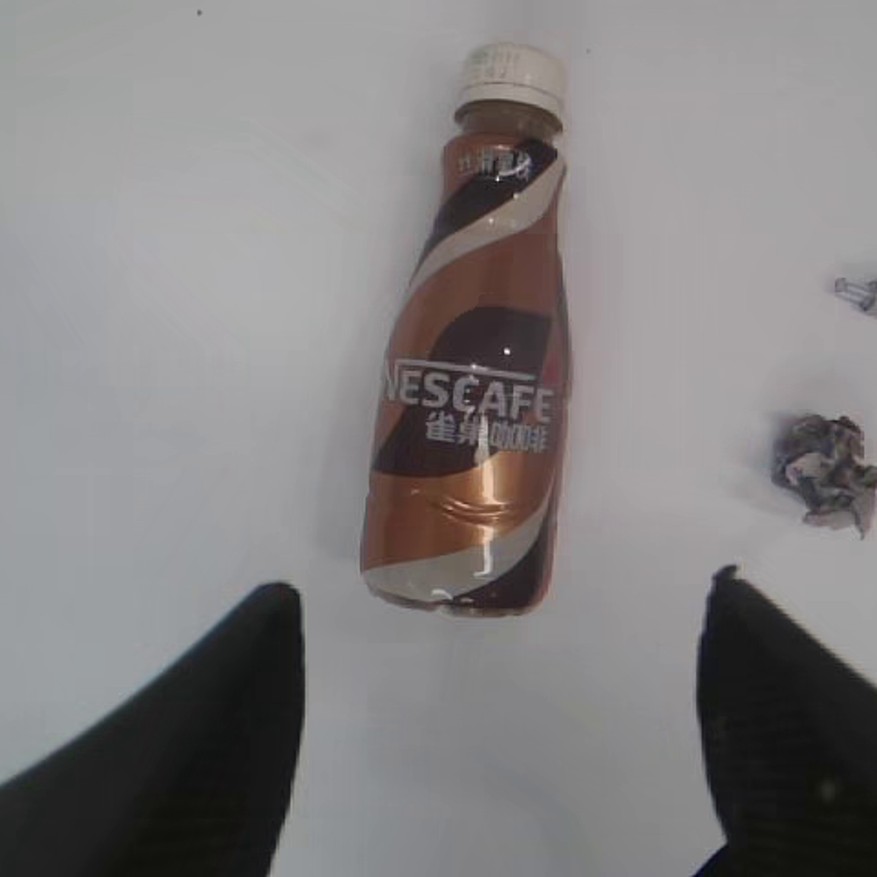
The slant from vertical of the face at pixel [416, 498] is 59 deg.
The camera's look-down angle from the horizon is 85 deg.
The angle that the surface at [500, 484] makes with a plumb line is 81 deg.
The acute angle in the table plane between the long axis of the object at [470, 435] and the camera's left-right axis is 83 deg.
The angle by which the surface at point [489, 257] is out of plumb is 71 deg.
